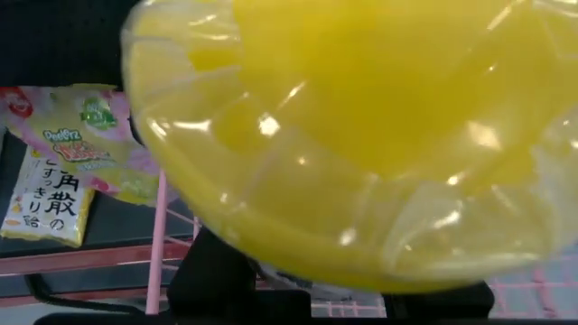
Of the two, the spot at pixel column 24, row 195 and the spot at pixel column 40, row 106, the one nearest the camera is the spot at pixel column 40, row 106.
As the crow flies, the spot at pixel column 24, row 195 to the spot at pixel column 32, row 250 is 83 mm.
The 3D distance between the spot at pixel column 43, row 246 and the spot at pixel column 125, row 300 comes to 467 mm.
The camera depth at the spot at pixel column 106, row 302 is 825 mm.
